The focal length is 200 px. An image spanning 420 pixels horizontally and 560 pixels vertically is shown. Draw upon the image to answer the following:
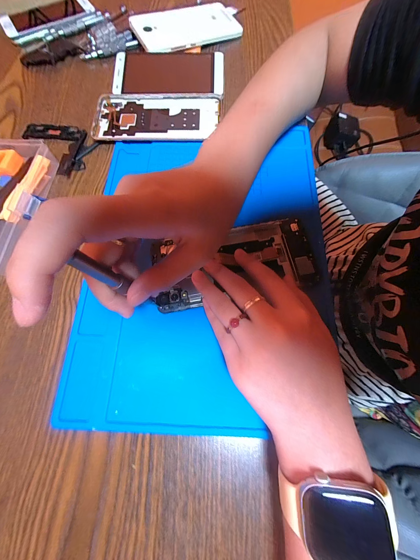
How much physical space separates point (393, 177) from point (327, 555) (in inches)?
23.59

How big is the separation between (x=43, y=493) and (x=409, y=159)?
726mm

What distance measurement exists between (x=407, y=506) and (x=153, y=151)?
0.558 meters

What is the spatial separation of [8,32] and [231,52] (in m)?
0.335

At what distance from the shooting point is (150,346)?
0.583ft

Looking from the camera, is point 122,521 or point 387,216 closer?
point 122,521

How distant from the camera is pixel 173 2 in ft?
1.194

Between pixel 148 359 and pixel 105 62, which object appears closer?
pixel 148 359

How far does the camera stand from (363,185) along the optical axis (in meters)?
0.466

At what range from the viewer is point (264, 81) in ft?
0.603

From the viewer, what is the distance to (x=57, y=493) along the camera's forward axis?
14.7 cm

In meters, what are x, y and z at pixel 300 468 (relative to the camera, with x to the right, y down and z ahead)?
(0.052, 0.109, 0.118)

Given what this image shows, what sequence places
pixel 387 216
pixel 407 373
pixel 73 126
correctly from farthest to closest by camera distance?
1. pixel 387 216
2. pixel 73 126
3. pixel 407 373

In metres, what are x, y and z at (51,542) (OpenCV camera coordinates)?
(-0.108, 0.179, 0.138)

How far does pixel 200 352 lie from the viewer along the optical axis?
0.581 ft

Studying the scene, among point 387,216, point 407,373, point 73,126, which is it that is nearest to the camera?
point 407,373

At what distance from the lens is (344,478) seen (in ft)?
0.364

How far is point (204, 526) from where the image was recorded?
141mm

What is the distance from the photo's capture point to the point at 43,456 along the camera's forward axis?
0.503 ft

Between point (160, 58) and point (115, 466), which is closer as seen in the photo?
point (115, 466)

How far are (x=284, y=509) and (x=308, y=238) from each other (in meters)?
0.198

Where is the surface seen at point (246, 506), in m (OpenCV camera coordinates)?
(0.026, 0.160, 0.143)
